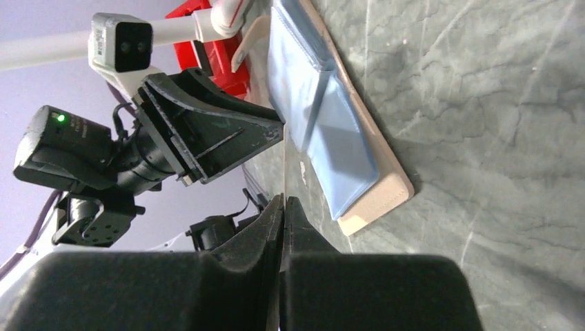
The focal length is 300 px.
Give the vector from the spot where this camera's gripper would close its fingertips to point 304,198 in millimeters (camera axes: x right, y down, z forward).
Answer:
(13, 19, 180)

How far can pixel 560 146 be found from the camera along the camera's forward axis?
0.08 metres

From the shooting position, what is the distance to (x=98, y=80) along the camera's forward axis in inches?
26.18

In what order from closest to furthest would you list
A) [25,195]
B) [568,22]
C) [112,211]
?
[568,22] < [112,211] < [25,195]

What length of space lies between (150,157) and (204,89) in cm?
8.0

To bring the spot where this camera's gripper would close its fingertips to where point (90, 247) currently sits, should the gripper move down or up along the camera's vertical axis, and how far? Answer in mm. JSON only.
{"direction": "down", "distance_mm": 77}

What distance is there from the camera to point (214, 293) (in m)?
0.04

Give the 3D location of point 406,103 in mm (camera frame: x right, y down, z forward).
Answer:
(46, -25, 125)

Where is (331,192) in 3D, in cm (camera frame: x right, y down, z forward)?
(2.3, 1.9, 20.6)

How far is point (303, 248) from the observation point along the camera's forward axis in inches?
3.15

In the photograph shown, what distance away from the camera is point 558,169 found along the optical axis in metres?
0.08

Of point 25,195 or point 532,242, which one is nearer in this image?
point 532,242

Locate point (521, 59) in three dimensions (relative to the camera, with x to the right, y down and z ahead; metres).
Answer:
(0.059, -0.027, 0.078)

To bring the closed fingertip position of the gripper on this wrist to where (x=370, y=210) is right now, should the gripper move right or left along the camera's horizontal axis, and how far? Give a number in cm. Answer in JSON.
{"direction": "right", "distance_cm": 4.8}

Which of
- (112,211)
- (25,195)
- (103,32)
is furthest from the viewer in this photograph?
(25,195)

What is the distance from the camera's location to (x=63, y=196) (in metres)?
0.34

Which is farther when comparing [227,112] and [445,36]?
[227,112]

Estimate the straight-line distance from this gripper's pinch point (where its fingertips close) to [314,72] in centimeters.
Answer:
7.6

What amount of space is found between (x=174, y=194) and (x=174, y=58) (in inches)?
13.41

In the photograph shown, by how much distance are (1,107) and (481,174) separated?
0.85 metres

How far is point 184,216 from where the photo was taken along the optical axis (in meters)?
0.80

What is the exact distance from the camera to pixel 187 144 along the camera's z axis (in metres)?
0.25

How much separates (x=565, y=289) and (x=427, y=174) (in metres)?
0.06

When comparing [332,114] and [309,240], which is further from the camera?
[332,114]

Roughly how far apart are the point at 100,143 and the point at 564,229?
1.055 ft

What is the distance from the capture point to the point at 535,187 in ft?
0.28

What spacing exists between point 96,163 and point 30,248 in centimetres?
18.1
